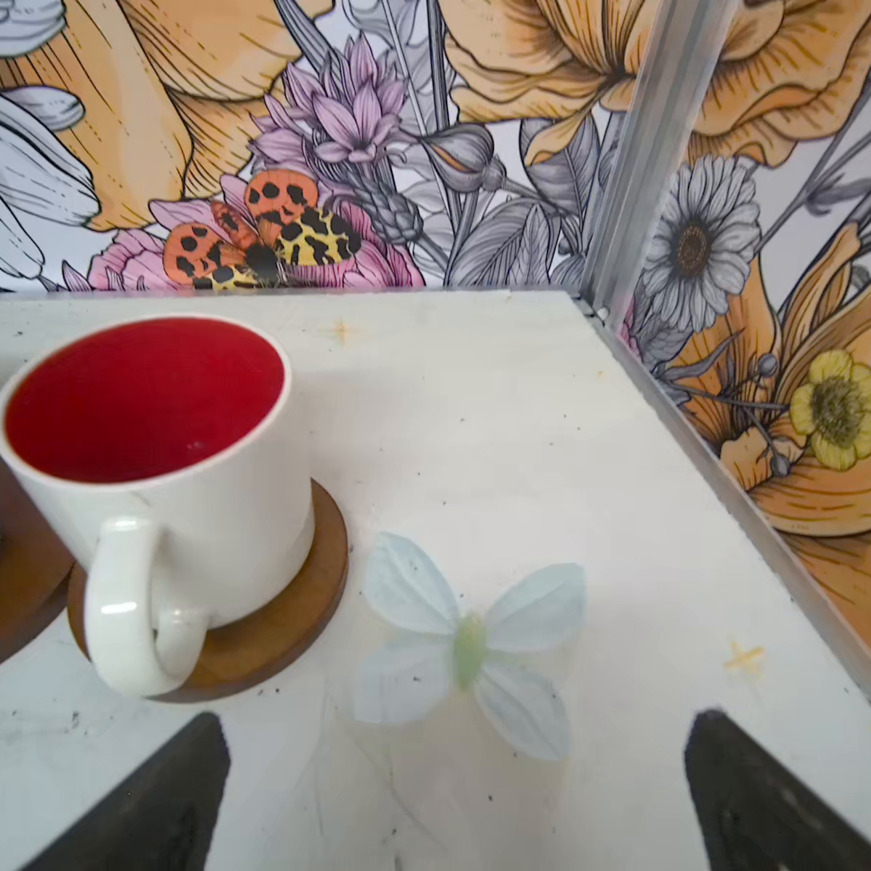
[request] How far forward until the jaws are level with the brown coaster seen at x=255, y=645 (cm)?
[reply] 7.6 cm
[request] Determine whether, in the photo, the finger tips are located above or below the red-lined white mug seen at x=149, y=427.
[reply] below
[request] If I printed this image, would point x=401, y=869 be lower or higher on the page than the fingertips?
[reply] lower
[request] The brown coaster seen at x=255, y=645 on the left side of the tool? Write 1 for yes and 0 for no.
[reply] 1
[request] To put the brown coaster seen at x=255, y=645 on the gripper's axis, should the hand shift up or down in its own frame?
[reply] down
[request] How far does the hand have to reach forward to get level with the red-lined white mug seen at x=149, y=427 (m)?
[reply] 0.120 m
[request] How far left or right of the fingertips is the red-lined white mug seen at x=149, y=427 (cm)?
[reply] left by 12.1 cm
